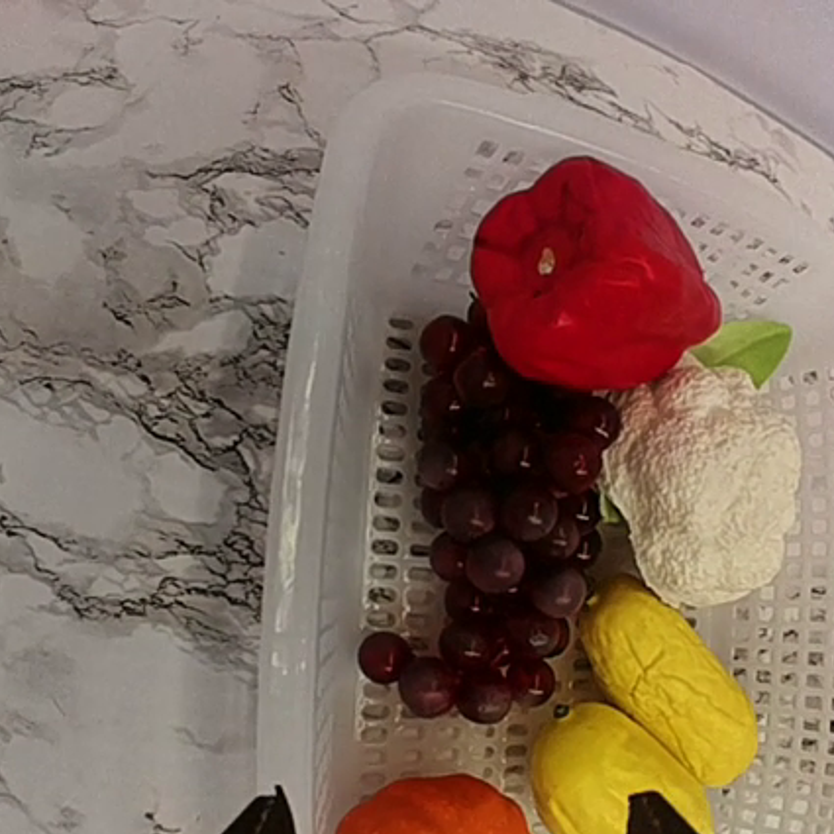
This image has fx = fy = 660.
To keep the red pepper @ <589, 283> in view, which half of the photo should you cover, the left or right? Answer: left
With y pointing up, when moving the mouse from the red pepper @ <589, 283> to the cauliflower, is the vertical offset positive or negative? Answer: negative
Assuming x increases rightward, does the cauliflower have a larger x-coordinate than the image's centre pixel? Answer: yes
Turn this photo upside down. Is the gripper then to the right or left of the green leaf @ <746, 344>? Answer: right
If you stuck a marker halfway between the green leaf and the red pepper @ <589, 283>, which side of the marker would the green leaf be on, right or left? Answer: right
